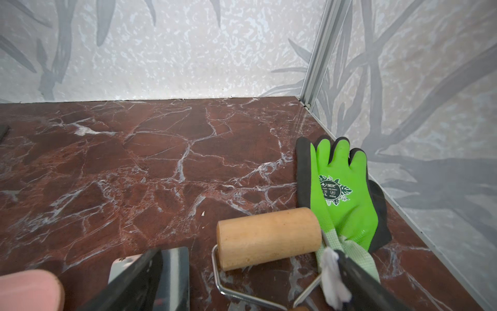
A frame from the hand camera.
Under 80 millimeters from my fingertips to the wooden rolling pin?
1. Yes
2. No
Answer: 1. Yes
